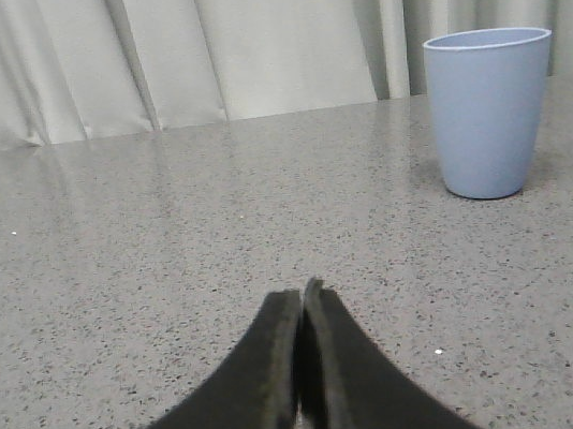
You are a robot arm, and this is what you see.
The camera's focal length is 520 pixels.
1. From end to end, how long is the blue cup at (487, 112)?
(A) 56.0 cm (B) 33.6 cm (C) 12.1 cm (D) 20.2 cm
(C)
